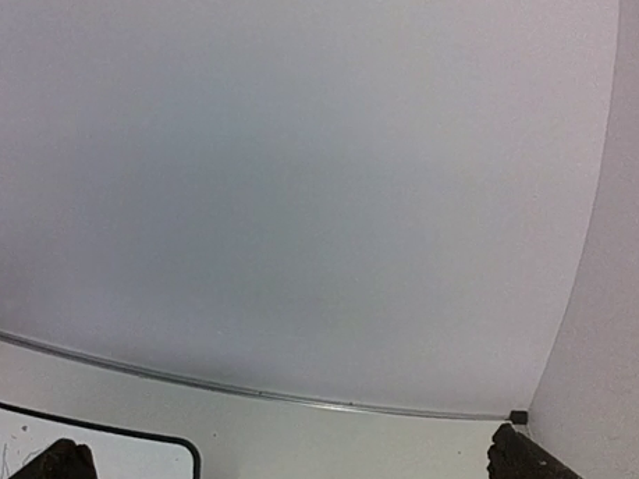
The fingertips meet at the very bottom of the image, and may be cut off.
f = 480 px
Laterally, the whiteboard @ (x=148, y=472) lies away from the gripper tips by 0.129 metres left.
